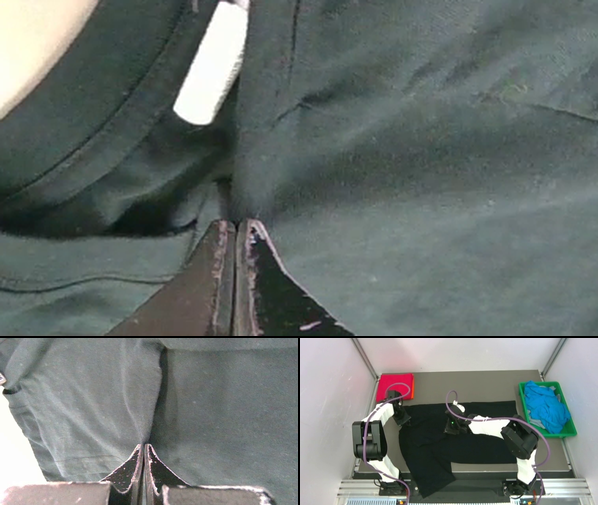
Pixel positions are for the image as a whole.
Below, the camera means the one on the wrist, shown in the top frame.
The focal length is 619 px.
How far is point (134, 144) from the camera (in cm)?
16.0
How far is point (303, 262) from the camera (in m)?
0.198
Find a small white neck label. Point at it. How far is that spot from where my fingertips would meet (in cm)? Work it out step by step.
Where the fingertips would meet: pixel (235, 235), depth ≈ 14.9 cm
Small white neck label: pixel (212, 60), depth ≈ 14.8 cm
Forward = object depth − fingertip depth = 14.8 − 14.9 = -0.1 cm
Right of the fingertips ≈ -0.6 cm
Down from the fingertips ≈ -4.2 cm
Total distance = √(forward² + right² + down²) = √((-0.1)² + (-0.6)² + (-4.2)²) = 4.2 cm
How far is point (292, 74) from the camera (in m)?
0.155
